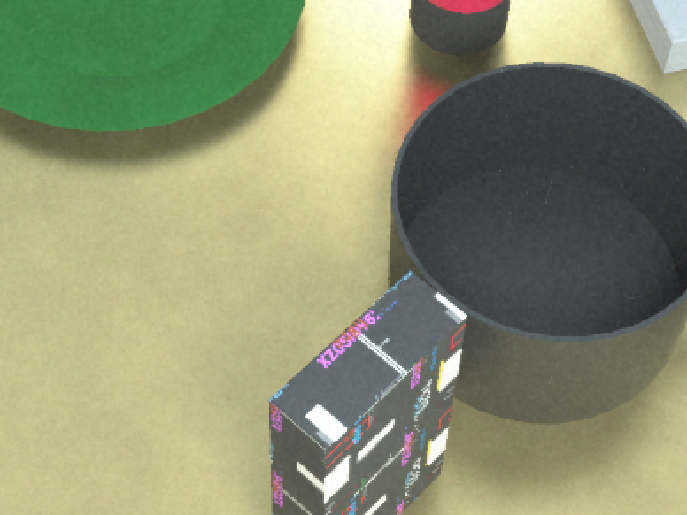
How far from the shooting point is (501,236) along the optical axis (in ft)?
3.29

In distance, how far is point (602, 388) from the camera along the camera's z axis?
92.1 cm

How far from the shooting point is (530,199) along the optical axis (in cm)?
101.8

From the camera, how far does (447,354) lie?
80.2cm

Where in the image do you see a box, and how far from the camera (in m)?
(363, 429), 0.776 m

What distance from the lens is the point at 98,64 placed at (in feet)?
3.48

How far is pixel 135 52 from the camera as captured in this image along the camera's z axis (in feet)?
3.50

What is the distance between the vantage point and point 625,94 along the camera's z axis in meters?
0.95

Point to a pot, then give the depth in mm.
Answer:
(601,225), 1010 mm
